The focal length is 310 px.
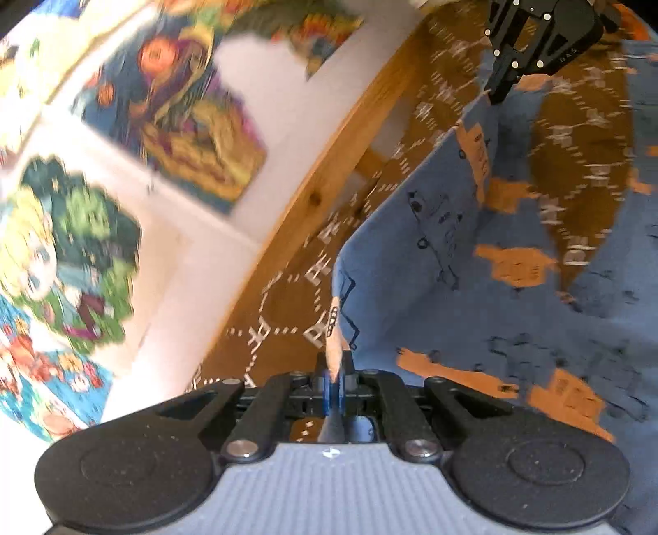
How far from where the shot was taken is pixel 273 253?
40.2cm

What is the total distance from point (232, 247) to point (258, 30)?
0.409 meters

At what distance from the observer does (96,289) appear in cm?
37.0

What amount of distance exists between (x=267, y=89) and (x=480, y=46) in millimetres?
375

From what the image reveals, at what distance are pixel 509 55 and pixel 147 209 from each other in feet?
1.668

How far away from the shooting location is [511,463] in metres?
0.048

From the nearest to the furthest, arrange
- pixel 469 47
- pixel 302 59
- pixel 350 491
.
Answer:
pixel 350 491 → pixel 469 47 → pixel 302 59

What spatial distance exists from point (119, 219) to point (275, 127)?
0.292 metres

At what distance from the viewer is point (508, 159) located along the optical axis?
0.277m

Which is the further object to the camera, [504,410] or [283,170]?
[283,170]

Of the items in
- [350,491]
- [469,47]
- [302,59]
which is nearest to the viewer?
[350,491]

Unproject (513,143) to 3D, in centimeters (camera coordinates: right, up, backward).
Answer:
(20.0, 15.9, -27.0)

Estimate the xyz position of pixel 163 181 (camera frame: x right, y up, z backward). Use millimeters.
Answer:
(-258, 159, -394)

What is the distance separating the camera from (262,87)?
0.429 m

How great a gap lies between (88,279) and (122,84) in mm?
322

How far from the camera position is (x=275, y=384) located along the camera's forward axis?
0.095 metres

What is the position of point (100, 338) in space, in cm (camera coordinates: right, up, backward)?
(-37.5, -8.4, -38.2)

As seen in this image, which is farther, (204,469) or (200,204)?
(200,204)

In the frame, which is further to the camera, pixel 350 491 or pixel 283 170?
pixel 283 170

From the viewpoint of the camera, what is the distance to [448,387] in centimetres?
8.7

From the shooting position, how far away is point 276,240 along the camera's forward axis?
16.61 inches

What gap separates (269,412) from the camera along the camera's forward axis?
0.076 m

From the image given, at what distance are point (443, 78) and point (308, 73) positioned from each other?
240 mm
